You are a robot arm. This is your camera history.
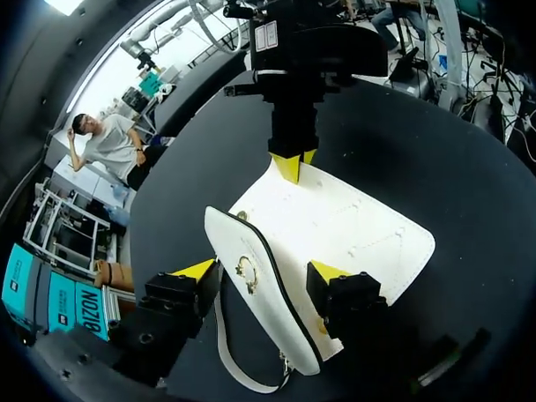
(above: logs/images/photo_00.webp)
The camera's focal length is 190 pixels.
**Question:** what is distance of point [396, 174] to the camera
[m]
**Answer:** 0.174 m

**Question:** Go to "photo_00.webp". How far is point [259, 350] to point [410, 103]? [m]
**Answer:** 0.391 m

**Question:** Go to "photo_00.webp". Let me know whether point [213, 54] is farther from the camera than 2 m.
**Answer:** yes

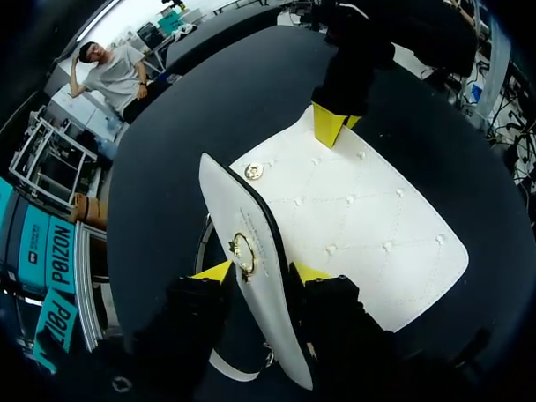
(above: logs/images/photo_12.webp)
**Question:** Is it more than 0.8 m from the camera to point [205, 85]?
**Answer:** no

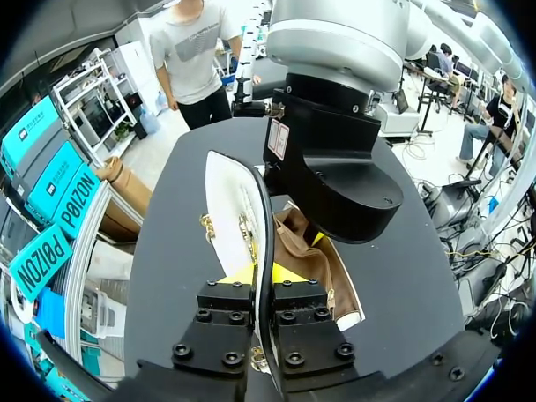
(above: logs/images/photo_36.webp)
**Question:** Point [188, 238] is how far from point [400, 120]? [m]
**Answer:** 1.984 m

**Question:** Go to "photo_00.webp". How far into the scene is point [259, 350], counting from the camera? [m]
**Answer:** 0.167 m

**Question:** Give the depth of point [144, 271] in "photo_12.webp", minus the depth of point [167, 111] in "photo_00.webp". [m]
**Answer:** -0.775 m

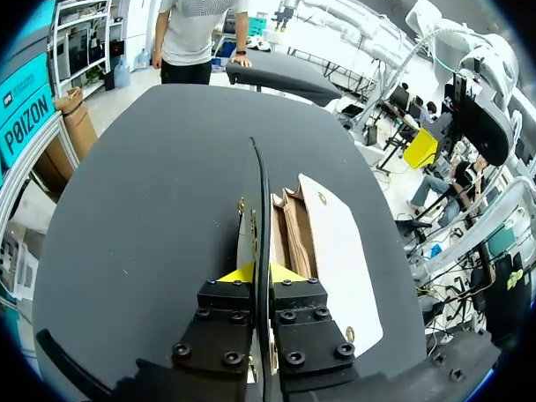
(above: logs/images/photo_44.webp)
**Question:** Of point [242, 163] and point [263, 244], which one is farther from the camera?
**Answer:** point [242, 163]

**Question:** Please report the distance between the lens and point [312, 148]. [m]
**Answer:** 0.429 m

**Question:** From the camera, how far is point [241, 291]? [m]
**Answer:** 0.081 m

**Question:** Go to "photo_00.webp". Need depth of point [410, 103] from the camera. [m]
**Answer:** 0.190 m

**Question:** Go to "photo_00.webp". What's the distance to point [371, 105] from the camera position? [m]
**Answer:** 0.227 m

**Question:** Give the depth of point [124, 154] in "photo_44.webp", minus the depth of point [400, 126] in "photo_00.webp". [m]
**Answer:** 0.087 m

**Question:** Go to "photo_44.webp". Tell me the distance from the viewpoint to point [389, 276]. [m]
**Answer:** 0.266 m

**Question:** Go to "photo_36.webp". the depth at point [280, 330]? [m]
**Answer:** 0.062 m

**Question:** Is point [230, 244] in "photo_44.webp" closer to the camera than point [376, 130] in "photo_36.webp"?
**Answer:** no

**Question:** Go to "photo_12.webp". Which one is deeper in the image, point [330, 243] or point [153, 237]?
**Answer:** point [153, 237]

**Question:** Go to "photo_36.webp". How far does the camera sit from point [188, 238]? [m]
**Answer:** 0.373 m

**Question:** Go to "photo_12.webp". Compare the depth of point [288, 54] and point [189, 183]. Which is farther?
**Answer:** point [288, 54]

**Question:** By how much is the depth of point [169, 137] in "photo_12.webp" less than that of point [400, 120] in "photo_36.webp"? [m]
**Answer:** 1.042 m

